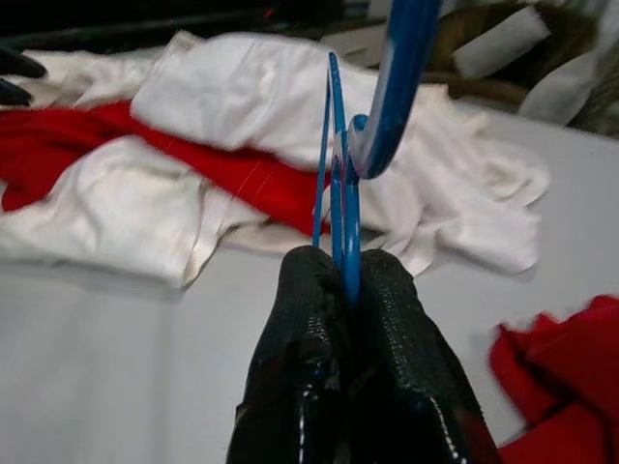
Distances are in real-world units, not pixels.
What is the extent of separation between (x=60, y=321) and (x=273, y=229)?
176mm

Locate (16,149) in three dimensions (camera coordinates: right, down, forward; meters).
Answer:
(-0.265, -0.072, 0.357)

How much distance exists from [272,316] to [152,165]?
32.5cm

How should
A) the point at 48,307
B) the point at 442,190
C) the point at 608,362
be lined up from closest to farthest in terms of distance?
the point at 608,362
the point at 48,307
the point at 442,190

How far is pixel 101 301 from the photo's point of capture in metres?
0.29

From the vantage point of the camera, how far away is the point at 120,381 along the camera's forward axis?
240 millimetres

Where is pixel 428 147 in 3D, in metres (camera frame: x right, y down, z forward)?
(0.124, -0.082, 0.393)

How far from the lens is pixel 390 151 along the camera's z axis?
0.202ft

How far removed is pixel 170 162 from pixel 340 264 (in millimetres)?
311

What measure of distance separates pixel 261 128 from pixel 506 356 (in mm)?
252

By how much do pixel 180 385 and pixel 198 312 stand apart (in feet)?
0.19

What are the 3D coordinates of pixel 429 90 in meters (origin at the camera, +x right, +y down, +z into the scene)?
(0.173, -0.192, 0.539)

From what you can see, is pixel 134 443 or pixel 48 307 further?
pixel 48 307

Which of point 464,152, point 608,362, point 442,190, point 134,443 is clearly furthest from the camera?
point 464,152

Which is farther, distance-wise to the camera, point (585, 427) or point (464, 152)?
point (464, 152)

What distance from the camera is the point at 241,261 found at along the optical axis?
0.33 meters

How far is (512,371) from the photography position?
0.23m

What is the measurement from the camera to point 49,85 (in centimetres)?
44.9

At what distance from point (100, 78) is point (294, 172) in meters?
0.25

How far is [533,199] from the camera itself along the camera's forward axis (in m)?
0.41

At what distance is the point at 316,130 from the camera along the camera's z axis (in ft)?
1.11

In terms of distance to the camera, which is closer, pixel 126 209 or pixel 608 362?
pixel 608 362

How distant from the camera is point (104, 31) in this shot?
2.794 feet
